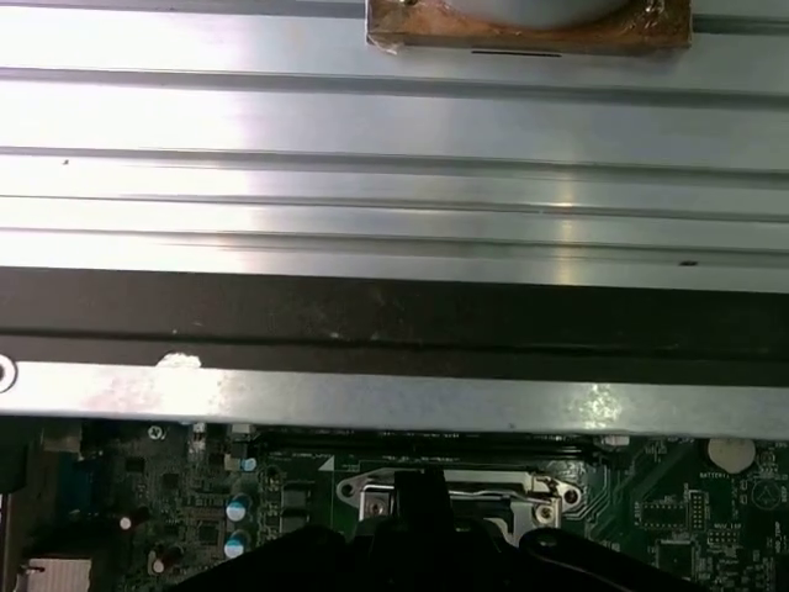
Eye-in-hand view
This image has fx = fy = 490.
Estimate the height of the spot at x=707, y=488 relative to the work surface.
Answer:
It's 34 mm up.
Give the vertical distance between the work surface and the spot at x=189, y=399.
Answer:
Its height is 178 mm.
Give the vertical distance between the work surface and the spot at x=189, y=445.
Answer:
Its height is 32 mm.
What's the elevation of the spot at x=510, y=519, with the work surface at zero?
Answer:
Its height is 41 mm.
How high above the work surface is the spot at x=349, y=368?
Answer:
Its height is 178 mm.
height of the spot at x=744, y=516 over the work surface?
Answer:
Its height is 35 mm.
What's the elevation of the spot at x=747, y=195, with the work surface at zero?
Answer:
Its height is 0 mm.
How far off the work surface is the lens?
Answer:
The camera is at 238 mm.
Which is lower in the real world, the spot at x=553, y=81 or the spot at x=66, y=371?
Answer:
It's the spot at x=553, y=81.
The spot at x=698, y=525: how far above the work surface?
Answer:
It's 35 mm up.
